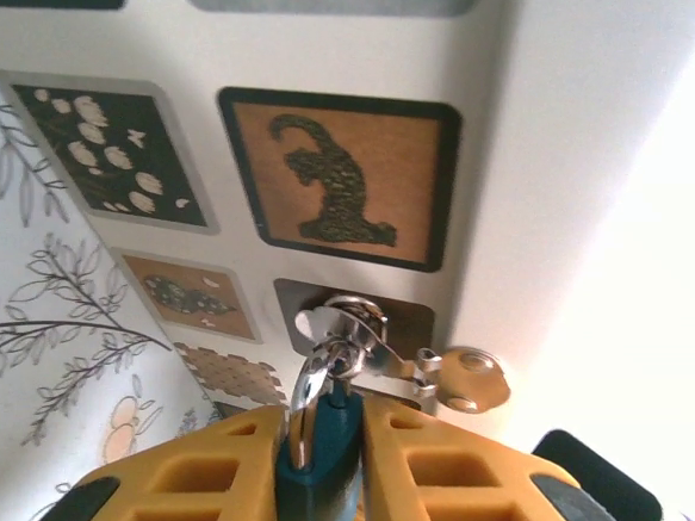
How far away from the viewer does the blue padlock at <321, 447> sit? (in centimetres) 7.3 cm
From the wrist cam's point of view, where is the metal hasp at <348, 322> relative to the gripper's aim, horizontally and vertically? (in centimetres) right: 0.4 cm, then up: 2.6 cm
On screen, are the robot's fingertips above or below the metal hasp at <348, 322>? below
